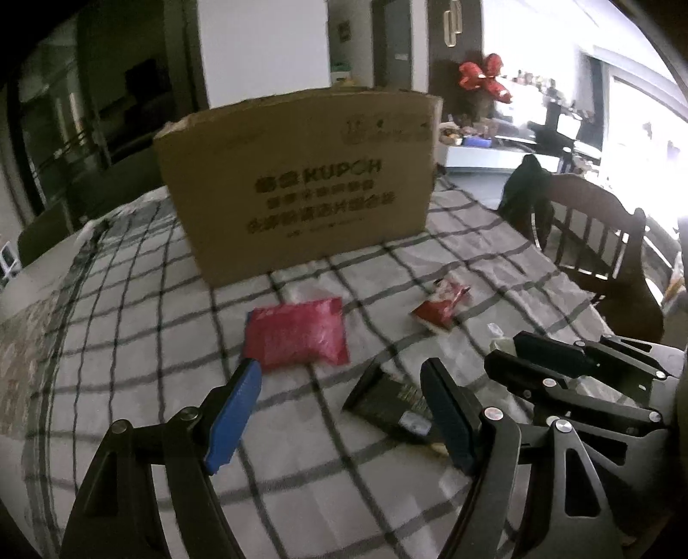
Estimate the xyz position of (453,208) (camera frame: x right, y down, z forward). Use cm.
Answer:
(14.9, -11.2, 31.8)

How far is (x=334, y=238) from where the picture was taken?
24.0 centimetres

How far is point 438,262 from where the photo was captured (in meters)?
0.24

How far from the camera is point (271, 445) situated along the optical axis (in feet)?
0.45

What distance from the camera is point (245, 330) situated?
0.19m

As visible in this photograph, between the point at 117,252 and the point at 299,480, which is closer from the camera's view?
the point at 299,480

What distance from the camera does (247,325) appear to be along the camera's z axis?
19.2 cm

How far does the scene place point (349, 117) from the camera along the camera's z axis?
0.531ft

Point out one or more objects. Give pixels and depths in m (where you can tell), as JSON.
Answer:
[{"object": "pink packet", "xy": [297, 336], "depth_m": 0.170}, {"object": "black snack bar", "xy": [391, 404], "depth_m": 0.144}, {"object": "green snack", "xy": [501, 344]}]

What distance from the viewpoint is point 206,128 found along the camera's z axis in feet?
0.44

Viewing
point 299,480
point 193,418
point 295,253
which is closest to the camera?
point 193,418

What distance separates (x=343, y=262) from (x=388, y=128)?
0.13m

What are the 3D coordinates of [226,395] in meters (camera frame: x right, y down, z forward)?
(-0.042, 0.038, 0.085)

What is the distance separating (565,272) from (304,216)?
495mm

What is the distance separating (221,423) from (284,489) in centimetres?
8.2

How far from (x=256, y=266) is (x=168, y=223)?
9.51 inches

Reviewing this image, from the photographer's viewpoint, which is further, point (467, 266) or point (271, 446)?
point (467, 266)

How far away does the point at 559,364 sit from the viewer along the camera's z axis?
111 millimetres
